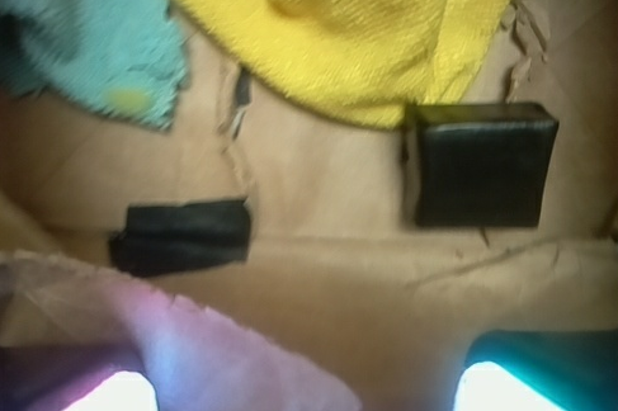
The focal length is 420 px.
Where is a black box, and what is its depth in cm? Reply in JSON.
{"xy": [484, 163], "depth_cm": 13.5}
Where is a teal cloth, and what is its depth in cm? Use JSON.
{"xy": [85, 28], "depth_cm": 13.6}
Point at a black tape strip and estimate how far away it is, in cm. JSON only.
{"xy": [179, 235], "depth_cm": 15.5}
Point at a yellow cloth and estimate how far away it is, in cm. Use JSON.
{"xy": [338, 3], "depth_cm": 11.9}
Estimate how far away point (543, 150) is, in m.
0.132
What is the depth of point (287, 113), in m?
0.153
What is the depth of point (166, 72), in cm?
13.6
